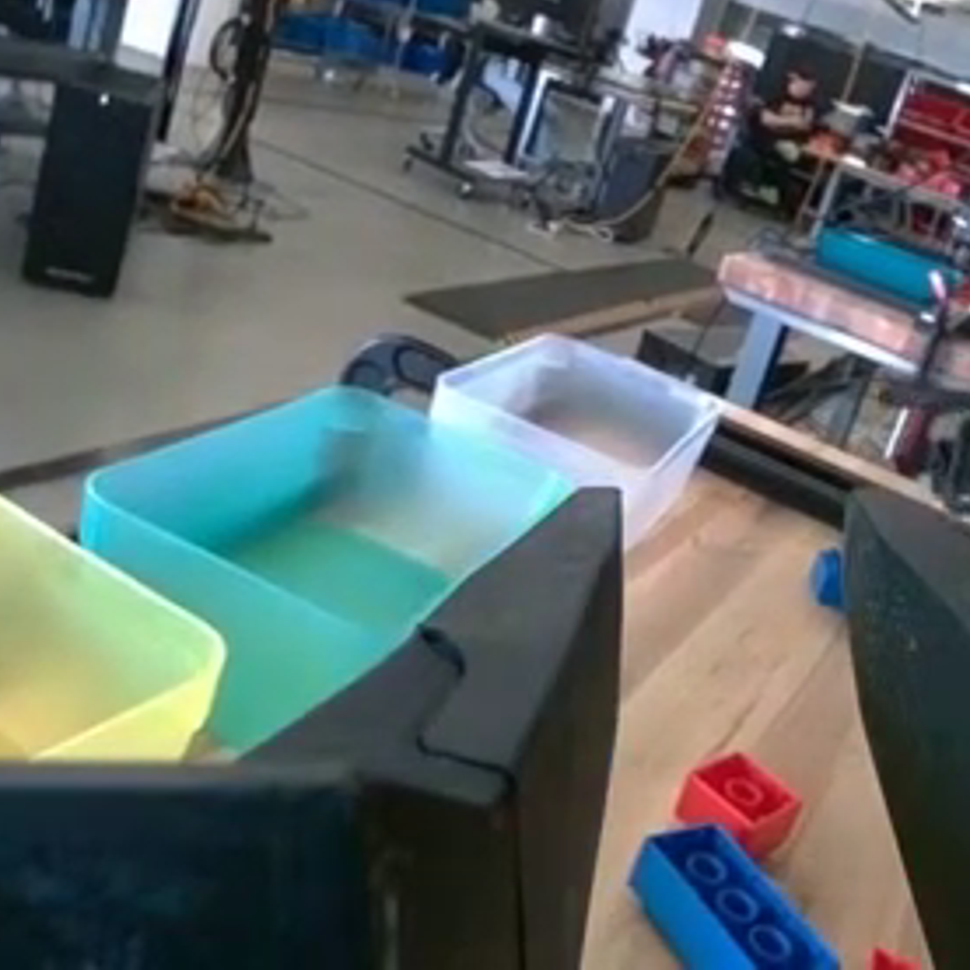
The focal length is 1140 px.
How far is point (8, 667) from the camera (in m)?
0.343
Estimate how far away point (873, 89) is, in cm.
542.5
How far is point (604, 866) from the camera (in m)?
0.379
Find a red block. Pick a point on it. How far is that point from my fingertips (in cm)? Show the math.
Where the fingertips would meet: pixel (754, 549), depth ≈ 11.0 cm
Red block: pixel (737, 796), depth ≈ 40.7 cm
Ahead = object depth - fingertip depth = 40.7 - 11.0 = 29.7 cm
Right of the fingertips ≈ 2.2 cm
Down from the fingertips ≈ 14.1 cm
Straight-line distance = sqrt(ahead^2 + right^2 + down^2) = sqrt(29.7^2 + 2.2^2 + 14.1^2) = 33.0 cm
